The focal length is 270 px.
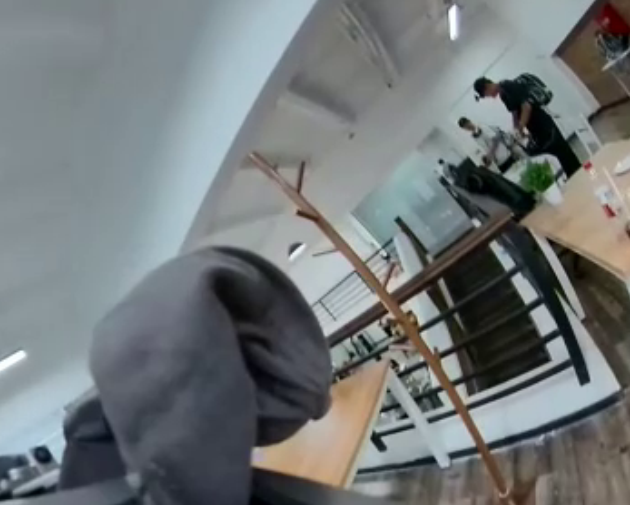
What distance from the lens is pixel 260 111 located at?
1.317 metres

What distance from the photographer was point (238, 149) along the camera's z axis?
144.0cm

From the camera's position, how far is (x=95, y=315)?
3.127 metres

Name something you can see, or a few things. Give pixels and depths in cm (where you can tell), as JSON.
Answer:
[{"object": "coat rack", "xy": [416, 340], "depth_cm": 97.0}, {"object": "cap", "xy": [207, 366]}]

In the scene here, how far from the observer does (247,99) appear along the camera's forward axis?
124.7 cm

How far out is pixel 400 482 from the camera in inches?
51.13

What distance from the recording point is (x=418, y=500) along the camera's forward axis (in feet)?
3.549

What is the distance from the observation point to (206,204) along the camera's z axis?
67.16 inches

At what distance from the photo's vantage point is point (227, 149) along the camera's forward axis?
1.403 m
